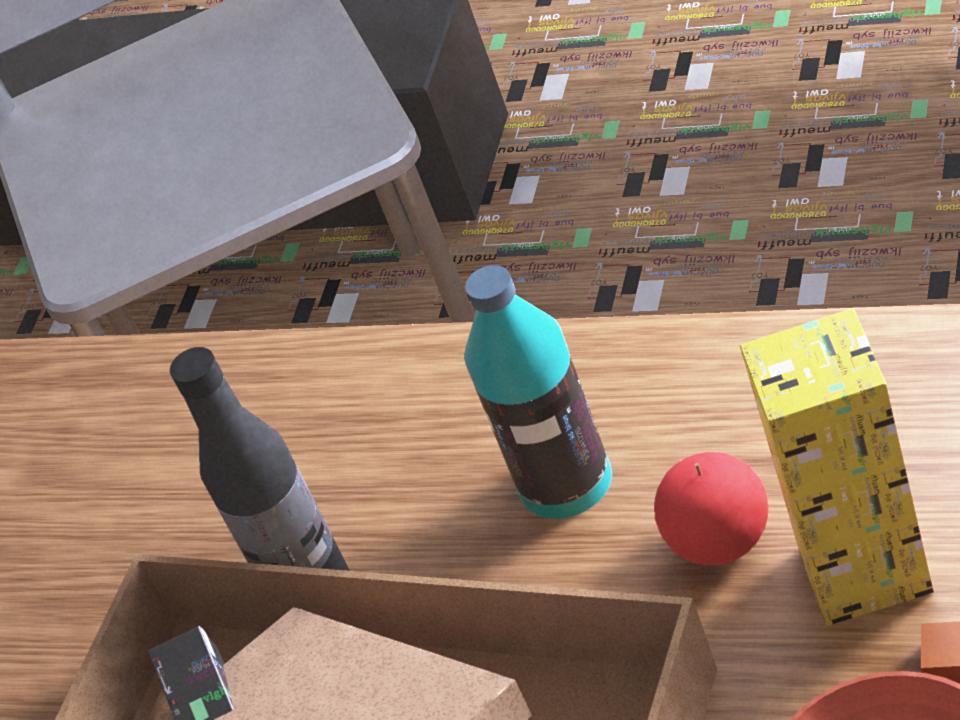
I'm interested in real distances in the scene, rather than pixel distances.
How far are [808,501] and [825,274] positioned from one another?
4.784 ft

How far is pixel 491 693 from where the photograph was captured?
1.342m

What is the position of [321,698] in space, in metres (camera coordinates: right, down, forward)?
(-0.097, 0.206, 1.409)

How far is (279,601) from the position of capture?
156.2cm

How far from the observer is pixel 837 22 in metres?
3.140

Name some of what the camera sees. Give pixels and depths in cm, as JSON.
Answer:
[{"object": "box", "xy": [839, 465], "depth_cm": 137.1}]

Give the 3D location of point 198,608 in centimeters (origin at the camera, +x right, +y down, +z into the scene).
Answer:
(-19.5, 17.2, 160.1)

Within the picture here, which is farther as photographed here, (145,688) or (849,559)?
(145,688)

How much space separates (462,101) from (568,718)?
165.4 centimetres

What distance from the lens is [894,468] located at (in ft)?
4.532

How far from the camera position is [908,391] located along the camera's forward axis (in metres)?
1.589

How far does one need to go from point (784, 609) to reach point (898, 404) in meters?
0.184

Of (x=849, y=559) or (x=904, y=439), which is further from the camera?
(x=904, y=439)

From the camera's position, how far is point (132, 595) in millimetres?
1570

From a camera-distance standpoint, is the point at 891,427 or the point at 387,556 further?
the point at 387,556

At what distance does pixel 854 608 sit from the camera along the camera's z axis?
1.464 m

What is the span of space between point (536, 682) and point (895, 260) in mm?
1418

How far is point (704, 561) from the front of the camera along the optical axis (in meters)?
1.506
